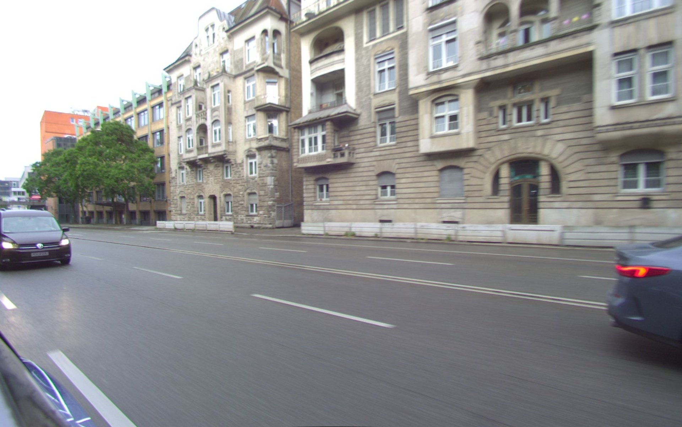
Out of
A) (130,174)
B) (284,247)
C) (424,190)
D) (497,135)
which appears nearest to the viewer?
(284,247)

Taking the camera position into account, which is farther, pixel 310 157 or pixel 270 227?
pixel 270 227

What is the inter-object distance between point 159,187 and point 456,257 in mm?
54391

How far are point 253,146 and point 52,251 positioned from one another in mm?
20953

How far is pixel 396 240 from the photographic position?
18.5m

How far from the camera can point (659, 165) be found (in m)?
14.5

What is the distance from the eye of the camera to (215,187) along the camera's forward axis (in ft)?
116

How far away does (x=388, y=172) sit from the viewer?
73.5 ft

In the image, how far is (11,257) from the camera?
10869mm

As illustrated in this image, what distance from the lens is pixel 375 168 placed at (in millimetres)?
22724

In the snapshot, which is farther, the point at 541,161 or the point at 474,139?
the point at 474,139

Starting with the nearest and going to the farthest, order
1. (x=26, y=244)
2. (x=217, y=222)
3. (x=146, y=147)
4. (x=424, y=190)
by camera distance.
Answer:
1. (x=26, y=244)
2. (x=424, y=190)
3. (x=217, y=222)
4. (x=146, y=147)

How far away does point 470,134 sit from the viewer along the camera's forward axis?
59.0 feet

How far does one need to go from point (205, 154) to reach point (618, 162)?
3228 cm

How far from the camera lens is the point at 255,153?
3109cm

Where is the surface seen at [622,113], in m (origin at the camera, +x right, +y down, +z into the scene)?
(11.19, -3.74, 13.83)

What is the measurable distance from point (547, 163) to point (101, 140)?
172 feet

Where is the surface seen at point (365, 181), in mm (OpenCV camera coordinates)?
(1956, -1974, 23252)

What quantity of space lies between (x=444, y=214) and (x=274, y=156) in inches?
625

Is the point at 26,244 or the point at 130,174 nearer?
the point at 26,244

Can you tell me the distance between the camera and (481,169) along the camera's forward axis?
59.9 feet

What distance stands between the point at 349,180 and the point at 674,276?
2125 cm

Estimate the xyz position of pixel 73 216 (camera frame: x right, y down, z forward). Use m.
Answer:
(-52.60, 0.74, 71.11)
